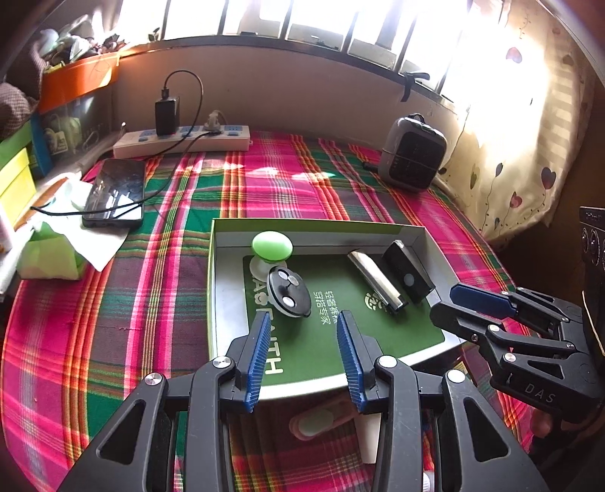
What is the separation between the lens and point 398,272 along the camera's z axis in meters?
0.233

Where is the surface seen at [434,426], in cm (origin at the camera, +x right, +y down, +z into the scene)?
(4.7, 6.0, 5.6)

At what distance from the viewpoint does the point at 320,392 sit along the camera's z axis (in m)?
0.120

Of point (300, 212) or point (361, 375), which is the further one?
point (300, 212)

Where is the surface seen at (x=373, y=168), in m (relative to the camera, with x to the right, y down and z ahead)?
(0.142, -0.176, 0.427)

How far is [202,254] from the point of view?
0.672 ft

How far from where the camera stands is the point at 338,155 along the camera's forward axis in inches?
17.47

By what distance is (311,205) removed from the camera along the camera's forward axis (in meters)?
0.295

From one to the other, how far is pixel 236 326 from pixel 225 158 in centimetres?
27.5

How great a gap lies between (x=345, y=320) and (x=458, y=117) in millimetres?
713

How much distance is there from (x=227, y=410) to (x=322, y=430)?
8.1 cm

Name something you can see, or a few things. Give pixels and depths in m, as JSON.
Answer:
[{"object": "power strip", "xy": [182, 142], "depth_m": 0.318}, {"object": "green round knob", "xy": [272, 246], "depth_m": 0.187}, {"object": "phone", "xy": [115, 193], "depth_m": 0.205}, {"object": "shallow box", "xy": [226, 299], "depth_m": 0.180}, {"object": "silver bar", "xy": [374, 282], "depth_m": 0.216}]

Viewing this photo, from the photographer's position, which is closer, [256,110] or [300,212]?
[300,212]

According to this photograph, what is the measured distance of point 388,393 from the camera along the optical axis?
65 mm

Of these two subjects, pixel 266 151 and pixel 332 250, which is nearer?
pixel 332 250

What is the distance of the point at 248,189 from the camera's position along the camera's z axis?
28.1cm

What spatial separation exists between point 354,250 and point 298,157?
240mm

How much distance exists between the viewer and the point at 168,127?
1.016 feet
